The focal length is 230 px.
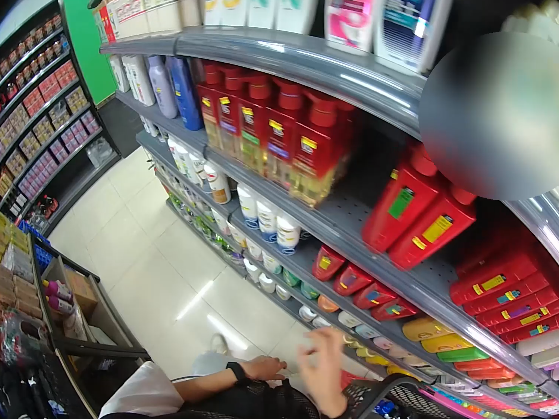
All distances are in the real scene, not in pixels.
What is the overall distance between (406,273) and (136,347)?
1.566 metres

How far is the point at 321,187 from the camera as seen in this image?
0.410 metres

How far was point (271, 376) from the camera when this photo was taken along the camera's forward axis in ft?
1.449

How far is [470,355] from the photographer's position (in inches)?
14.31

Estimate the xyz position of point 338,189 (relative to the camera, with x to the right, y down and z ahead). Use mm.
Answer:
(122, -42, 462)

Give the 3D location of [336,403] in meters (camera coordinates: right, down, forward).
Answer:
(0.089, 0.321, 0.269)

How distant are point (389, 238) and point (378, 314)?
1.312 feet

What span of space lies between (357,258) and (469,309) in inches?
10.19

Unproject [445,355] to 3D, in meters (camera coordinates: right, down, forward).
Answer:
(0.513, 0.458, 0.461)

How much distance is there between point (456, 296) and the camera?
0.308 metres

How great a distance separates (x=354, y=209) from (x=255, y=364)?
1.359ft

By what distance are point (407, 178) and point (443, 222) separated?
0.244ft

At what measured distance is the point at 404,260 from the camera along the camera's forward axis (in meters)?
0.342

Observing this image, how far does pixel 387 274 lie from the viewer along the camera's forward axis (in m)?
0.379

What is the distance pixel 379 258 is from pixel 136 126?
5.214 feet

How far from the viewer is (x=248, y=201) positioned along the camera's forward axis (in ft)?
2.154

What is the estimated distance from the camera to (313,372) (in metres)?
0.288

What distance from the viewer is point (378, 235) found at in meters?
0.358
